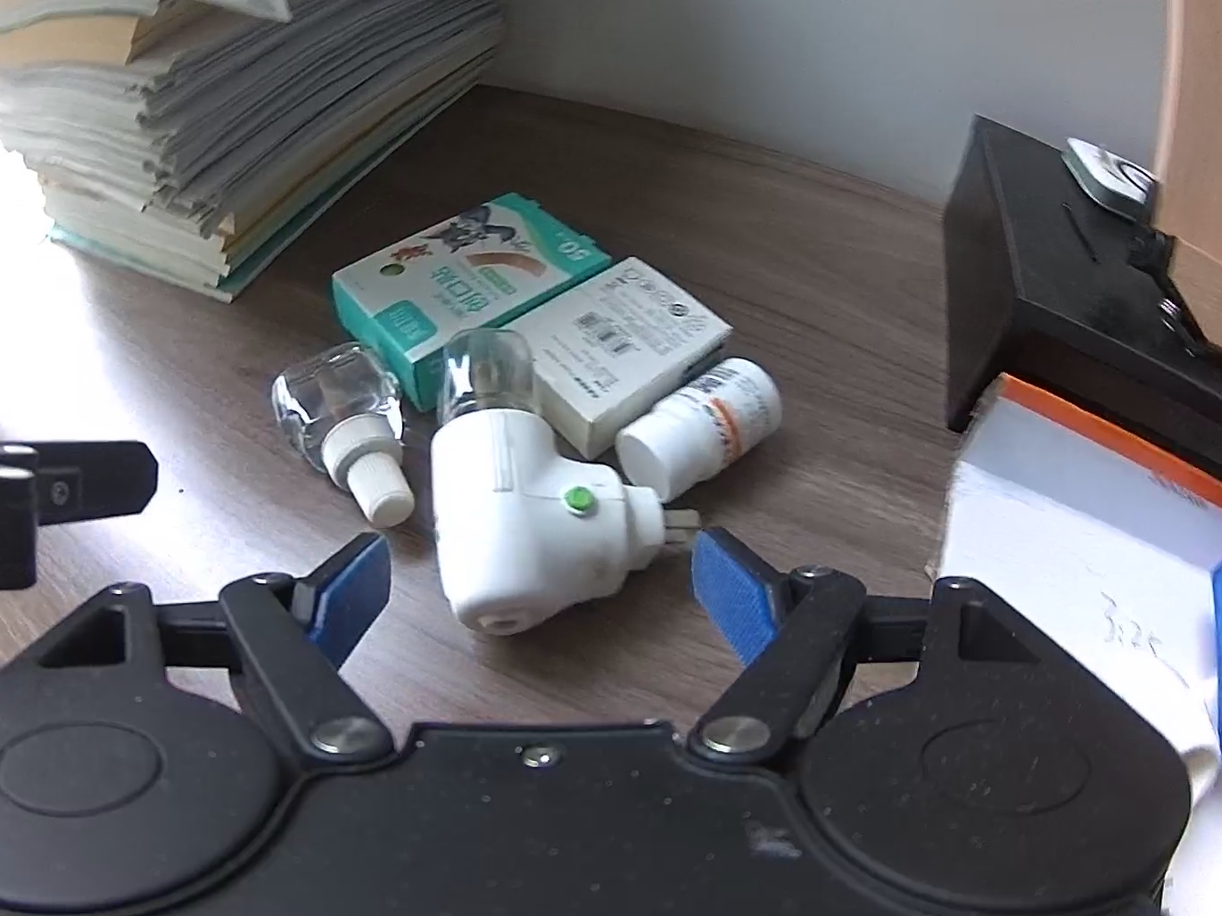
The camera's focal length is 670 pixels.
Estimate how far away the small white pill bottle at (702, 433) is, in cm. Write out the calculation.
Physical span ≈ 3.3 cm
Edge pixels: (674, 392), (725, 468)
Span in the image = sqrt((725 - 674)^2 + (468 - 392)^2) = 92 px
Depth = focal length * physical span / span in the image = 670 * 3.3 / 92 = 24.0 cm
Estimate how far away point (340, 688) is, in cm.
6.4
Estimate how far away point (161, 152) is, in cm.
23.8
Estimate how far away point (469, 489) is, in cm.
18.6
